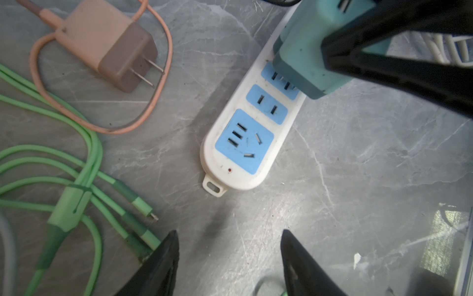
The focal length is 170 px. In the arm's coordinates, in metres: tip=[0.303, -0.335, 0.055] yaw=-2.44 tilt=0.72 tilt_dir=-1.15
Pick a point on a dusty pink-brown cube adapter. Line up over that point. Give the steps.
Dusty pink-brown cube adapter: pixel (109, 49)
Spot straight below the gripper: (220, 223)
Error right in the image ≈ -0.079 m
Error up in the image ≈ 0.109 m
Image right, in the arm's axes = (cos(yaw), sin(yaw)) = (cos(-2.44), sin(-2.44)) = (-0.764, -0.645)
Image up, in the arm's axes = (-sin(yaw), cos(yaw)) = (0.645, -0.764)
Move = error right · image right + error up · image up = -0.079 · (-0.764, -0.645) + 0.109 · (0.645, -0.764) = (0.131, -0.032) m
Goal = tip + move = (0.303, -0.335) + (0.131, -0.032) = (0.434, -0.367) m
Length of the move = √(0.131² + (-0.032)²) = 0.135 m
Lined up to begin with (within 0.02 m)? 0.135 ≥ 0.02, so no
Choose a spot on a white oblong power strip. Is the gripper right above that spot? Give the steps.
White oblong power strip: pixel (237, 180)
Spot straight below the gripper: (220, 223)
Error right in the image ≈ 0.007 m
Error up in the image ≈ 0.031 m
Image right, in the arm's axes = (cos(yaw), sin(yaw)) = (cos(-2.44), sin(-2.44)) = (-0.764, -0.645)
Image up, in the arm's axes = (-sin(yaw), cos(yaw)) = (0.645, -0.764)
Move = error right · image right + error up · image up = 0.007 · (-0.764, -0.645) + 0.031 · (0.645, -0.764) = (0.015, -0.028) m
Goal = tip + move = (0.303, -0.335) + (0.015, -0.028) = (0.318, -0.363) m
Length of the move = √(0.015² + (-0.028)²) = 0.032 m
Lined up (within 0.02 m)? 0.032 ≥ 0.02, so no
